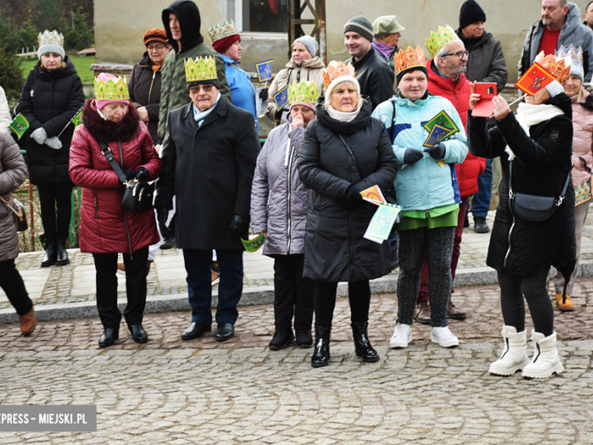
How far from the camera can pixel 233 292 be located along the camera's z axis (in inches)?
477

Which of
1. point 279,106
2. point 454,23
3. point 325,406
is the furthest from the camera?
point 454,23

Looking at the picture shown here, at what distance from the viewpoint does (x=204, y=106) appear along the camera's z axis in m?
11.6

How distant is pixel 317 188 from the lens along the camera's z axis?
10.0m

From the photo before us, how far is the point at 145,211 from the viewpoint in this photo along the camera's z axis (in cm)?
1175

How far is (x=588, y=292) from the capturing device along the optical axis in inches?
539

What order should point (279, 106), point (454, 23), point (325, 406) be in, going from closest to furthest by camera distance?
point (325, 406) < point (279, 106) < point (454, 23)

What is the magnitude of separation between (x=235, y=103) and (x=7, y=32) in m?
41.2

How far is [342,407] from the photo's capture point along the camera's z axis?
880 cm

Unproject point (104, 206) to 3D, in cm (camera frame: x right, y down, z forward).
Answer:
(-149, -12, 1160)

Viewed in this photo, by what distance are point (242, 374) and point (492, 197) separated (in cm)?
1321

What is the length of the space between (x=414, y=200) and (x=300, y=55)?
5048 mm

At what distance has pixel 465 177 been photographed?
12.5 meters

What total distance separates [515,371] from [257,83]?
1953cm

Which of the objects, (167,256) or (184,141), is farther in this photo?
(167,256)

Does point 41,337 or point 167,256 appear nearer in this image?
point 41,337

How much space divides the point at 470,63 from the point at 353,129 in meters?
6.98

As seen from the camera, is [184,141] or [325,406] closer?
[325,406]

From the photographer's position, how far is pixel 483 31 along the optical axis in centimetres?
1682

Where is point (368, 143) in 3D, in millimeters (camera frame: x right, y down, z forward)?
(493, -543, 10217)

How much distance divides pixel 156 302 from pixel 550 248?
538 cm

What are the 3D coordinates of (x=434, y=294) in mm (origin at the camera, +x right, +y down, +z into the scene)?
(1030, 540, 11122)

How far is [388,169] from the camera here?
33.6 ft
